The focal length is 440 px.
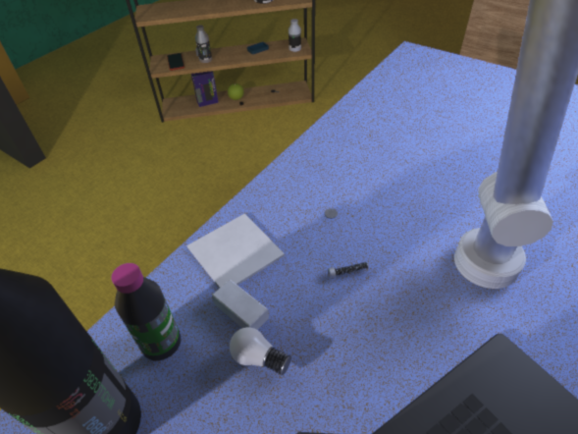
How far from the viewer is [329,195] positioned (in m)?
0.75

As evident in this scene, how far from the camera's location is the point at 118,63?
2546 mm

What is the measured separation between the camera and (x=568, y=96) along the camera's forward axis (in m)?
0.42

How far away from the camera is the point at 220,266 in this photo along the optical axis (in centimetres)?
64.5

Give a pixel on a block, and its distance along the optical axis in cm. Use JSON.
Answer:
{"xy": [240, 305], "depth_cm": 57.5}

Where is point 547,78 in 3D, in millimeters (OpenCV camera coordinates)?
(231, -124, 400)

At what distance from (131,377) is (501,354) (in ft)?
1.48

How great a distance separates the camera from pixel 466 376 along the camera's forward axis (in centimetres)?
51.7

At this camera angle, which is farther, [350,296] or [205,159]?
[205,159]

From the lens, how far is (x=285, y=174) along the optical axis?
78.7 cm

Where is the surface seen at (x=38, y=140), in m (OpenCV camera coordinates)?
(-1.181, -0.359, 2.059)

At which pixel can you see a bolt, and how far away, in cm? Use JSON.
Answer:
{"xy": [345, 269], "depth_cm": 62.7}

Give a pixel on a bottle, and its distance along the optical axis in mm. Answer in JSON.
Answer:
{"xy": [145, 312], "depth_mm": 479}

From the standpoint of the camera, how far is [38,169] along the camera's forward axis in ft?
6.29

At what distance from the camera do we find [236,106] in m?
2.16

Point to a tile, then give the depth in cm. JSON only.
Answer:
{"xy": [235, 251], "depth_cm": 66.3}

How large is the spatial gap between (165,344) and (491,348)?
1.301 ft

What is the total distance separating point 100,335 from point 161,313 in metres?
0.14

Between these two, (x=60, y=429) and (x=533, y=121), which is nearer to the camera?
(x=60, y=429)

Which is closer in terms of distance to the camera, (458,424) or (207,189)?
(458,424)

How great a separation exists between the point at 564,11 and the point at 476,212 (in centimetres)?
39.3
